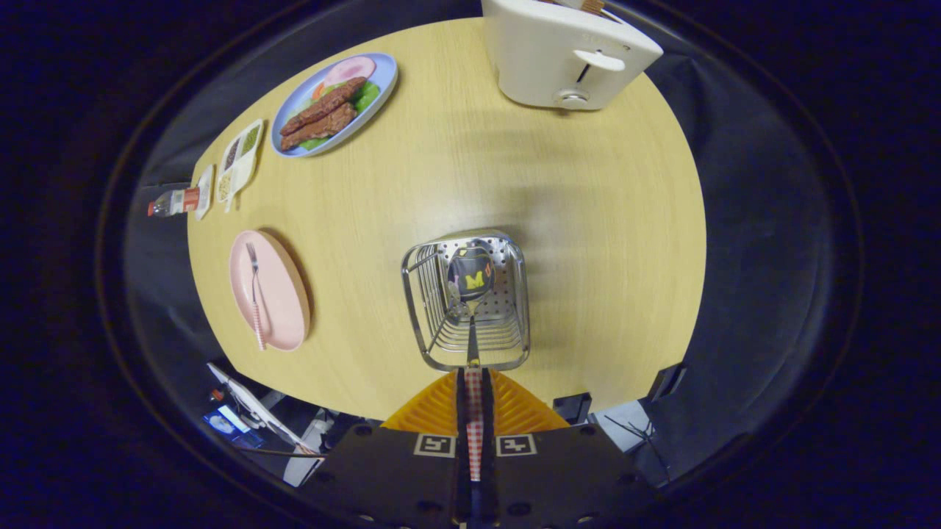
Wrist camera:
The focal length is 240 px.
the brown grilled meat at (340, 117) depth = 171 millimetres
